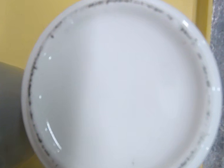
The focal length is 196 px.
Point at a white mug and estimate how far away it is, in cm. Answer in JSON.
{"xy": [122, 94], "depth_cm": 7.6}
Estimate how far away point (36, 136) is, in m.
0.08
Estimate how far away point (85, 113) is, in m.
0.08
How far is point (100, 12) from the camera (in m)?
0.08
